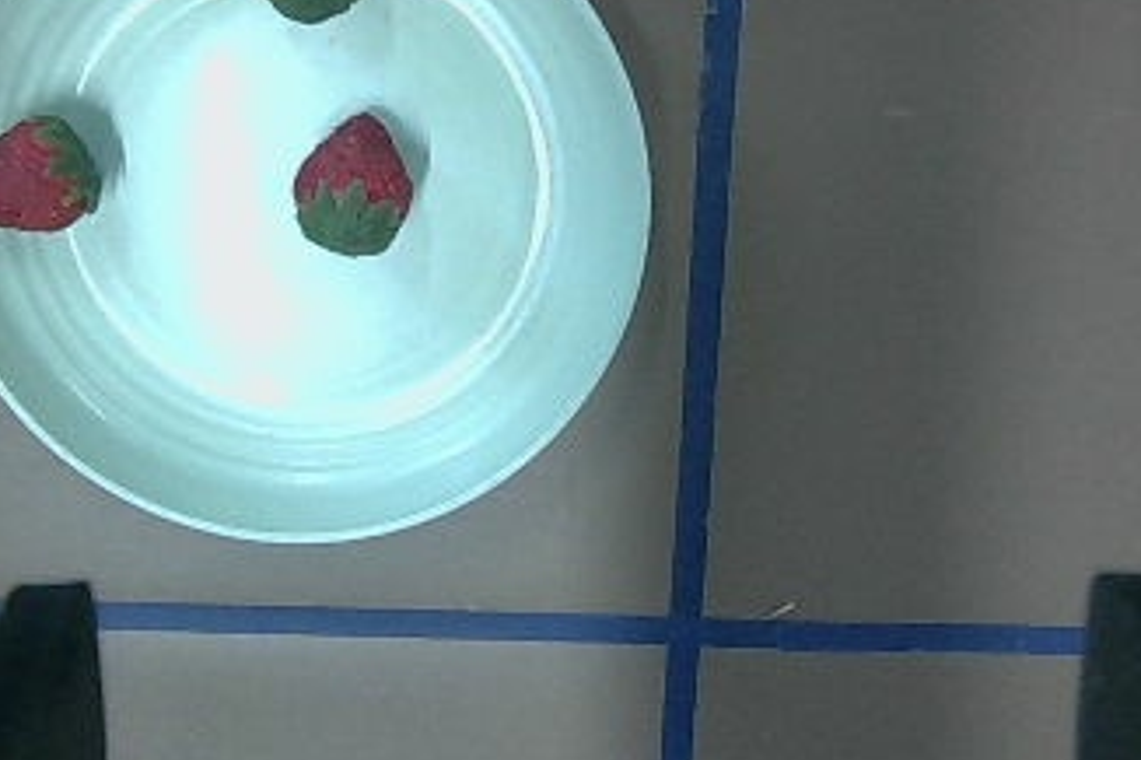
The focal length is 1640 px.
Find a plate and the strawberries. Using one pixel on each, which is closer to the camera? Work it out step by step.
Plate: at (229, 351), depth ≈ 47.5 cm
Strawberries: at (348, 183), depth ≈ 43.1 cm
Depths: 43.1 < 47.5
Closer to the camera: strawberries
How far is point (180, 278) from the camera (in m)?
0.470
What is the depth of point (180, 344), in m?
0.475
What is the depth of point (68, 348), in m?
0.469
